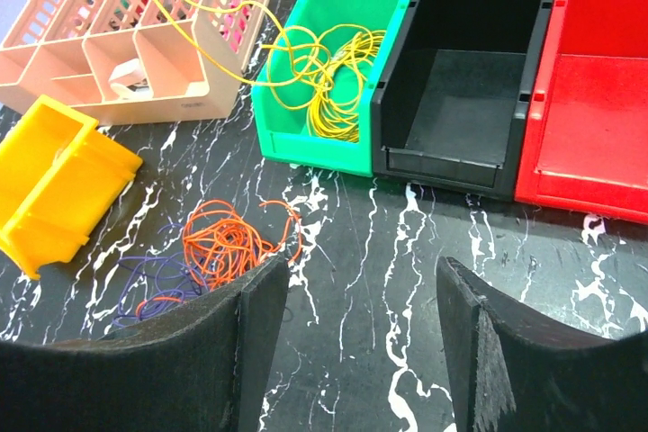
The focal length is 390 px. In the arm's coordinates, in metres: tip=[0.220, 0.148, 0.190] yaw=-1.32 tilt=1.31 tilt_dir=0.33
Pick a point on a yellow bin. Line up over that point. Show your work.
Yellow bin: pixel (67, 170)
Where the gripper would land: (436, 332)
Error right in the image ≈ -0.364 m
Error up in the image ≈ 0.174 m
Image right, in the arm's axes = (cos(yaw), sin(yaw)) = (cos(-1.32), sin(-1.32)) = (0.248, -0.969)
Image up, in the arm's axes = (-sin(yaw), cos(yaw)) = (0.969, 0.248)
Move = error right * image right + error up * image up = -0.364 * (0.248, -0.969) + 0.174 * (0.969, 0.248) = (0.078, 0.396) m
Target = tip + move = (0.220, 0.148) + (0.078, 0.396) = (0.298, 0.544) m
Length of the move = sqrt(0.078^2 + 0.396^2) = 0.404 m
Lined up before moving (within 0.02 m)? 0.404 >= 0.02, so no
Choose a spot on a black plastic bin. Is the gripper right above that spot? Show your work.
Black plastic bin: pixel (454, 89)
Where the gripper would land: (436, 332)
Error right in the image ≈ 0.036 m
Error up in the image ≈ 0.231 m
Image right, in the arm's axes = (cos(yaw), sin(yaw)) = (cos(-1.32), sin(-1.32)) = (0.248, -0.969)
Image up, in the arm's axes = (-sin(yaw), cos(yaw)) = (0.969, 0.248)
Move = error right * image right + error up * image up = 0.036 * (0.248, -0.969) + 0.231 * (0.969, 0.248) = (0.233, 0.022) m
Target = tip + move = (0.220, 0.148) + (0.233, 0.022) = (0.453, 0.170) m
Length of the move = sqrt(0.233^2 + 0.022^2) = 0.234 m
Lined up (within 0.02 m)? 0.234 >= 0.02, so no
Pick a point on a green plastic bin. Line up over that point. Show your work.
Green plastic bin: pixel (290, 146)
Where the gripper would land: (436, 332)
Error right in the image ≈ -0.120 m
Error up in the image ≈ 0.172 m
Image right, in the arm's axes = (cos(yaw), sin(yaw)) = (cos(-1.32), sin(-1.32)) = (0.248, -0.969)
Image up, in the arm's axes = (-sin(yaw), cos(yaw)) = (0.969, 0.248)
Move = error right * image right + error up * image up = -0.120 * (0.248, -0.969) + 0.172 * (0.969, 0.248) = (0.137, 0.159) m
Target = tip + move = (0.220, 0.148) + (0.137, 0.159) = (0.357, 0.307) m
Length of the move = sqrt(0.137^2 + 0.159^2) = 0.210 m
Lined up before moving (within 0.02 m)? 0.210 >= 0.02, so no
